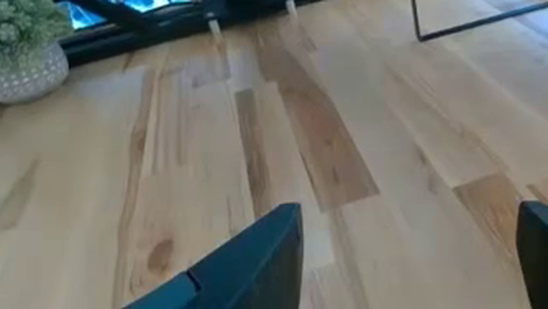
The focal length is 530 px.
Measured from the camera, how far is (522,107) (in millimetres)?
400

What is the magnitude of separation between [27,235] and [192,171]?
12.9 centimetres

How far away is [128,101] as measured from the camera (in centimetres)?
61.2

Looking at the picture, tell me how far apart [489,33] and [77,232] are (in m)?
0.425

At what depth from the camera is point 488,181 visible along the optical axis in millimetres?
341

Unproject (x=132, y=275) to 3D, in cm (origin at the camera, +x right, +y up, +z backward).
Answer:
(-8.9, -7.8, -36.7)

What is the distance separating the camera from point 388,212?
1.128ft

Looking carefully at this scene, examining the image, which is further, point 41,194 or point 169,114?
point 169,114

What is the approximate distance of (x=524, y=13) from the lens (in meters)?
0.543

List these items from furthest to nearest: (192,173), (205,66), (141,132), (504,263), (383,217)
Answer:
(205,66) → (141,132) → (192,173) → (383,217) → (504,263)

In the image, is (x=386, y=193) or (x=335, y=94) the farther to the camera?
(x=335, y=94)

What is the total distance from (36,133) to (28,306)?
0.274 meters

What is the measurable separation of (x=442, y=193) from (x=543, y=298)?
0.265m

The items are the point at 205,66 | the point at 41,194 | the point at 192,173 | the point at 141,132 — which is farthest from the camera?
the point at 205,66

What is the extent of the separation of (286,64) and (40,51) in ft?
0.940

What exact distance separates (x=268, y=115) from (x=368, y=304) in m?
0.249

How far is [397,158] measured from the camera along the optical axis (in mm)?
391

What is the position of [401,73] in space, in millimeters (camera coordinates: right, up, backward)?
(125, 79, -504)

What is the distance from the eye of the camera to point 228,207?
0.399m

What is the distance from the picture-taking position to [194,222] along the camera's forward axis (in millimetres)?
396

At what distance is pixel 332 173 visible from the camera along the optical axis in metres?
0.398

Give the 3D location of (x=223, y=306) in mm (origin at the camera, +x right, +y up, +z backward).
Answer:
(-6, -18, -67)

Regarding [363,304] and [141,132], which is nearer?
[363,304]
